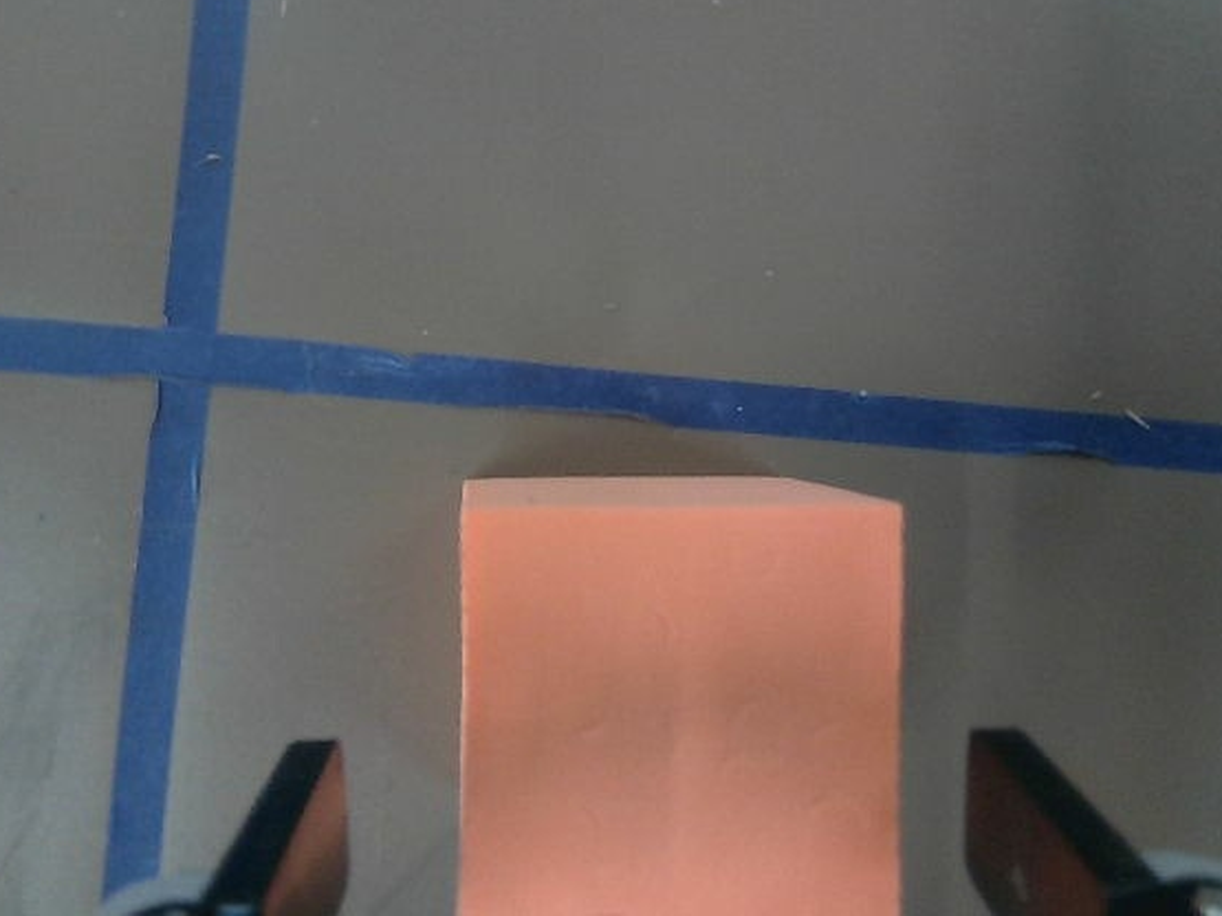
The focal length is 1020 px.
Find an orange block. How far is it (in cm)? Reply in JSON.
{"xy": [683, 674], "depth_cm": 13.6}
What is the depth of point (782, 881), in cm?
13.7
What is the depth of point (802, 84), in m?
0.201
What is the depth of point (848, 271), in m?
0.201
